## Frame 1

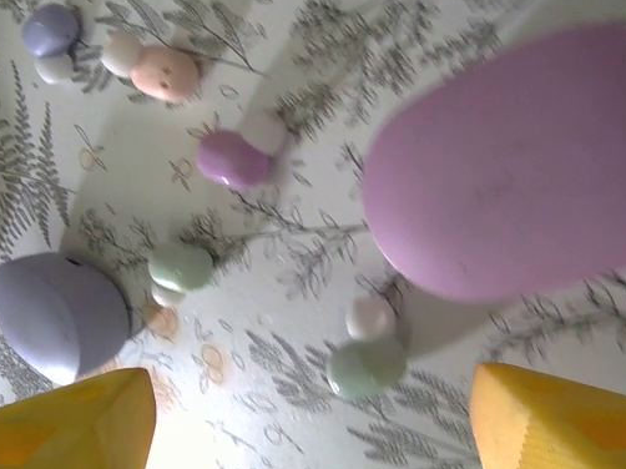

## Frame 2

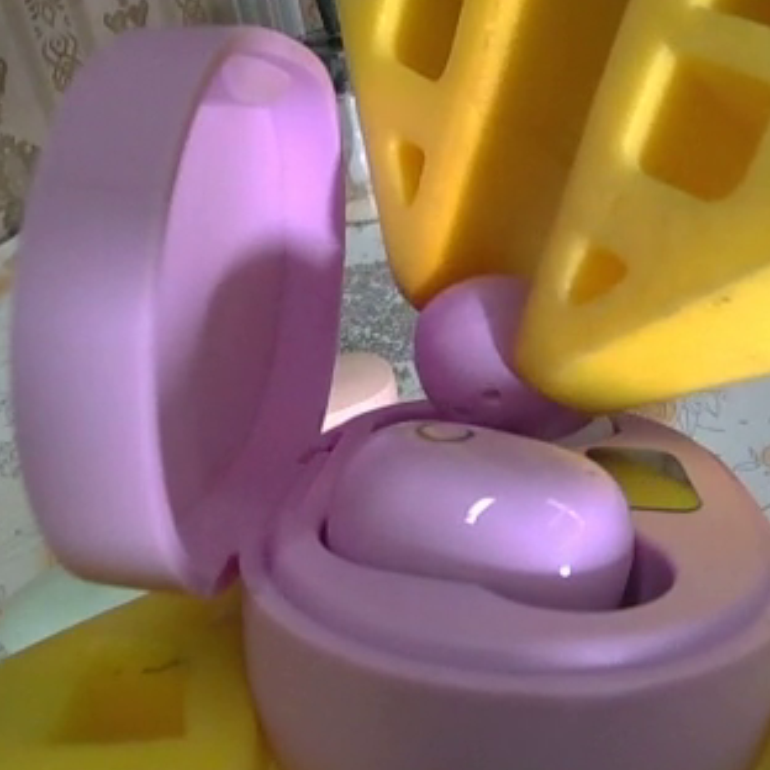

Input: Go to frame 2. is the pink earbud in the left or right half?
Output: Right
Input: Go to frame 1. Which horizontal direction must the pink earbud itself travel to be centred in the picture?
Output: Right
